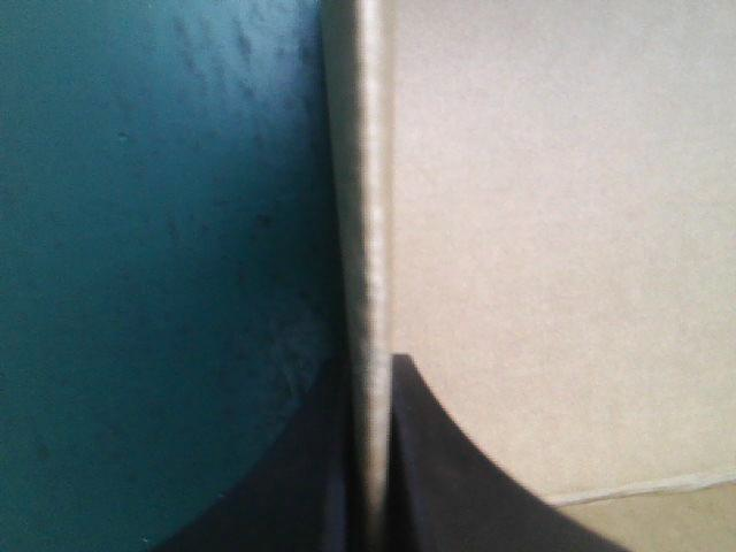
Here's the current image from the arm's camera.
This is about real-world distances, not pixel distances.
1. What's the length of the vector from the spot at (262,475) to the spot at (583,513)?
14 cm.
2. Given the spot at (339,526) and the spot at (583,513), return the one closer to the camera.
The spot at (339,526).
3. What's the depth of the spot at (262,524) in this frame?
6 cm.
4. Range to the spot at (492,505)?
7 cm.
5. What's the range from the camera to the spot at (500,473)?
7 cm.
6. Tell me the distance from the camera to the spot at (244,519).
6 cm.
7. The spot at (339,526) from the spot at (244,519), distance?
1 cm.
